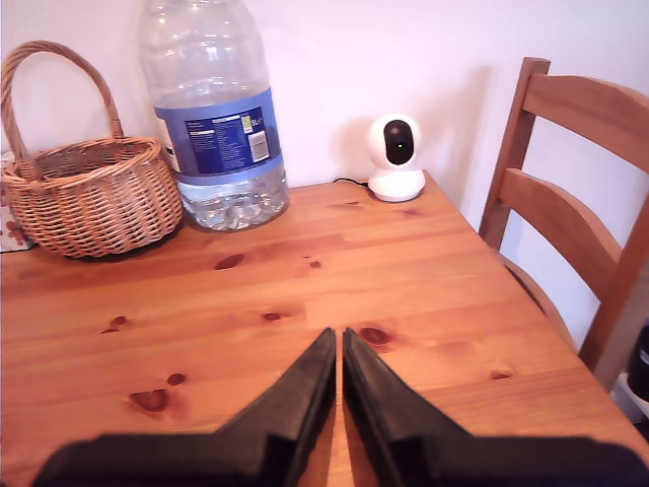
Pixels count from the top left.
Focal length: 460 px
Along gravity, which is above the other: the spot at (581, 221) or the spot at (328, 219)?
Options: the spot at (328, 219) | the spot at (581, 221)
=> the spot at (581, 221)
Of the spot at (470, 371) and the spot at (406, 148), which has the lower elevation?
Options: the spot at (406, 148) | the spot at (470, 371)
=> the spot at (470, 371)
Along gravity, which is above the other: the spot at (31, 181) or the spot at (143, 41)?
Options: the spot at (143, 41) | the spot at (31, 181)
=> the spot at (143, 41)
